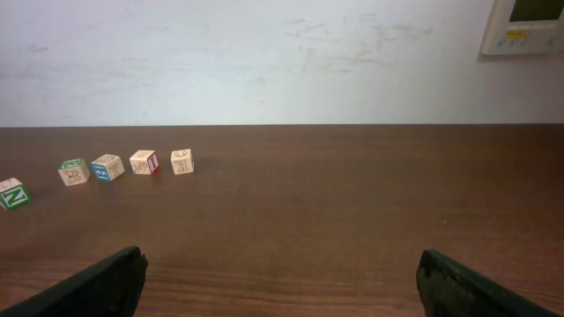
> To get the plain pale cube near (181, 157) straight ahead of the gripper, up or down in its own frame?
down
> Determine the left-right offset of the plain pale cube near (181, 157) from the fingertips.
6.3 inches left
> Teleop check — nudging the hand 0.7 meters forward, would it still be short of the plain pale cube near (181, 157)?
nope
